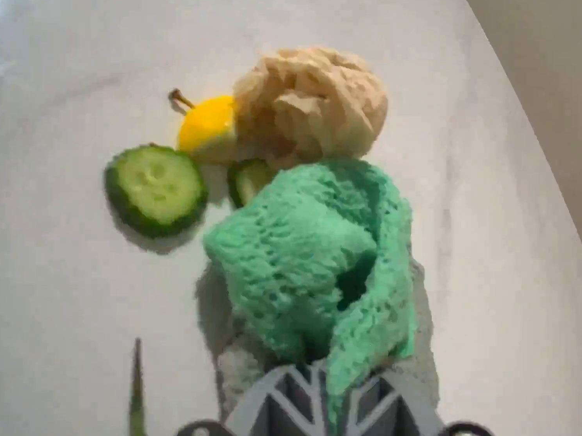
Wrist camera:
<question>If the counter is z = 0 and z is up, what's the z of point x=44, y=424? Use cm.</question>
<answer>Approx. 0.0 centimetres</answer>
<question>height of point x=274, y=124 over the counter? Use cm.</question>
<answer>Approx. 2.1 centimetres</answer>
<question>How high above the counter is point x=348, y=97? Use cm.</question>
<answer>Approx. 4.4 centimetres</answer>
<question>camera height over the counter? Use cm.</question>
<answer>Approx. 9.6 centimetres</answer>
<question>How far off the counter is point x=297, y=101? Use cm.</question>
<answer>Approx. 3.3 centimetres</answer>
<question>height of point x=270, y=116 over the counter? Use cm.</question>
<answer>Approx. 2.2 centimetres</answer>
